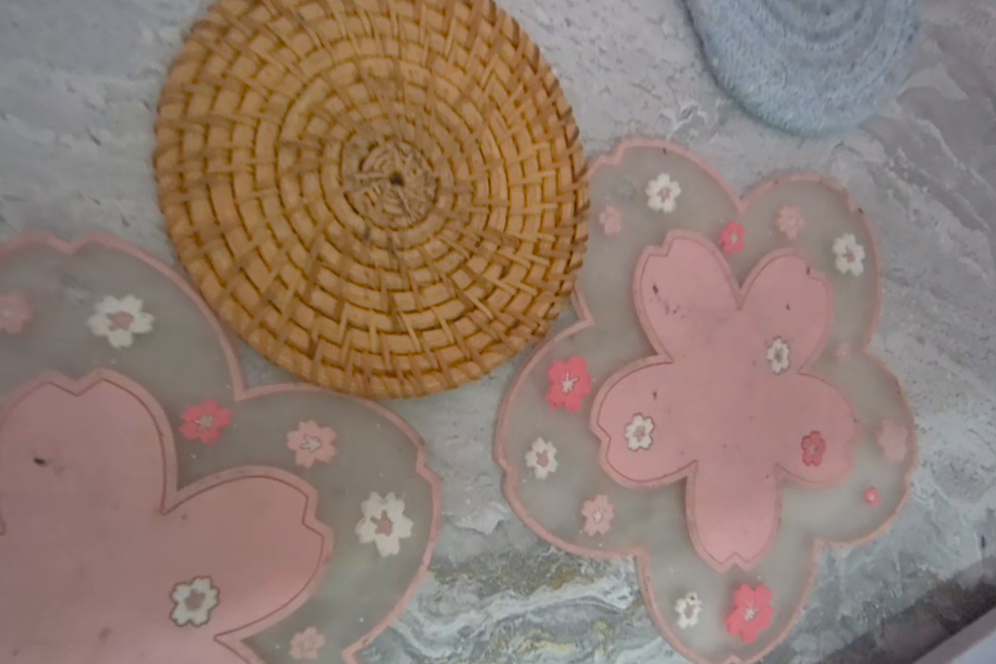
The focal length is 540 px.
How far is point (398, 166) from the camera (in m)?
0.139
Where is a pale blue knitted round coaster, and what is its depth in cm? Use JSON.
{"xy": [803, 0], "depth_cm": 18.1}
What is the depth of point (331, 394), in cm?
13.7
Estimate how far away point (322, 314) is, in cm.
13.4
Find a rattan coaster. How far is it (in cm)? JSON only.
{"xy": [371, 166], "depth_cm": 13.8}
